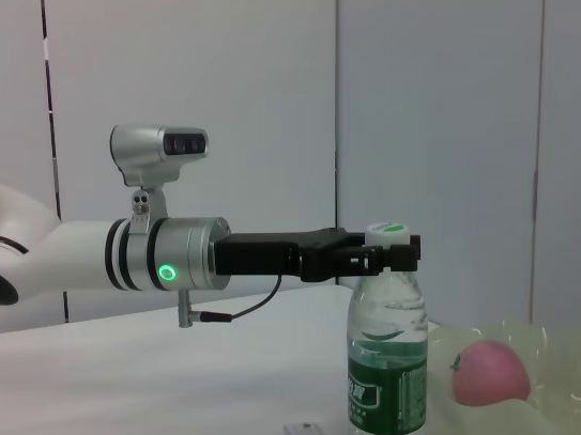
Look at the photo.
Seen from the camera, the spot at pixel (86, 200) lies at a depth of 888 millimetres.
In camera coordinates, the spot at pixel (517, 109) has a depth of 671 millimetres.
The direct distance between the spot at pixel (139, 249) and the spot at pixel (385, 189) works out to 454 millimetres.
